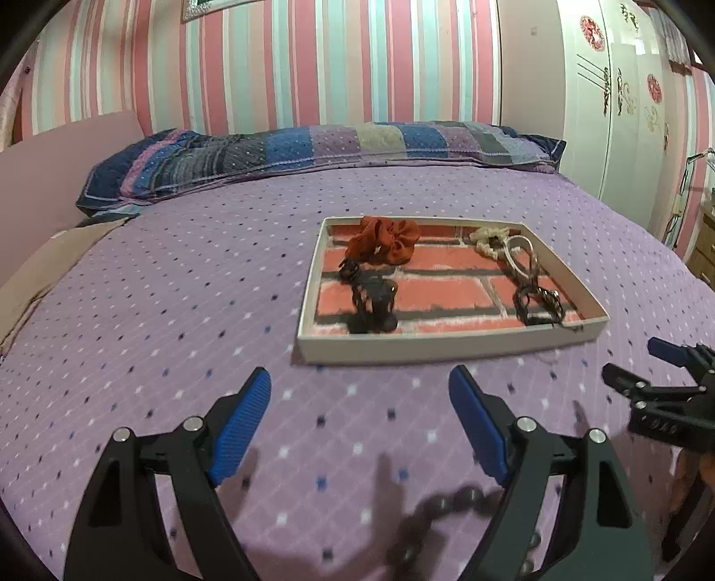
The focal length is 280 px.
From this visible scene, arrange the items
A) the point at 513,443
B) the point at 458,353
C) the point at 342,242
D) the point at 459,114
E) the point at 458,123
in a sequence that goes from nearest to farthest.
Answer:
the point at 513,443 < the point at 458,353 < the point at 342,242 < the point at 458,123 < the point at 459,114

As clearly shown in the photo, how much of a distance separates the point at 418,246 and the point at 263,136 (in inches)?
35.72

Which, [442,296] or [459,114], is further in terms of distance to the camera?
[459,114]

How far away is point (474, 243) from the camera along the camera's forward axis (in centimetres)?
40.0

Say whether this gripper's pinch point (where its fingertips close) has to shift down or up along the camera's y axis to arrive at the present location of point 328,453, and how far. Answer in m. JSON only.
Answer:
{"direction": "down", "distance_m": 0.076}

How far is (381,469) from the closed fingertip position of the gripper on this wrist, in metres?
0.087

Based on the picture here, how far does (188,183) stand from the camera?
80.8 centimetres

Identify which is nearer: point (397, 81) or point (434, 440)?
point (434, 440)

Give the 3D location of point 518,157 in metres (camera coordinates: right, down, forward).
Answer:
(0.692, -0.586, 0.941)

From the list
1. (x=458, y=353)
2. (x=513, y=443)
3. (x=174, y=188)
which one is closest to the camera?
(x=513, y=443)

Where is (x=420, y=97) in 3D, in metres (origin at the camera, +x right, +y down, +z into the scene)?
(0.356, -1.123, 1.262)

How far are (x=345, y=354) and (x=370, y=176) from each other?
26.33 inches

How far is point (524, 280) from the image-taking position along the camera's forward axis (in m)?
0.304

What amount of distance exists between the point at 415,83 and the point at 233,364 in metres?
1.654

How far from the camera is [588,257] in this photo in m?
0.371

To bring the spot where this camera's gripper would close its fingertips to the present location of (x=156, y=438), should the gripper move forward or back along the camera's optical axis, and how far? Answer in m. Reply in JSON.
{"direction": "back", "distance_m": 0.070}

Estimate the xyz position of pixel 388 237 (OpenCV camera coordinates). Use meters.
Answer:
(0.037, -0.068, 0.334)

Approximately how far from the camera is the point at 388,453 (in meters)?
0.165

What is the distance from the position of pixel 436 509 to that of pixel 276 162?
3.179 ft

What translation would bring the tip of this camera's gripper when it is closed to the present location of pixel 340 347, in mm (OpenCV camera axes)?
(-14, 8, 85)

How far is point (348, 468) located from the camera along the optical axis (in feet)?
0.514

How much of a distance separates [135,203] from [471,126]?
1.559 m

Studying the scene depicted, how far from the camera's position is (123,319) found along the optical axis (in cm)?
28.0

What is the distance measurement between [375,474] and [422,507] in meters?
0.039

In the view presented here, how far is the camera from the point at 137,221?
25.38 inches

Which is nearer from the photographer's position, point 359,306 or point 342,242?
point 359,306

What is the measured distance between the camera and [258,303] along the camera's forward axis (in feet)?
0.991
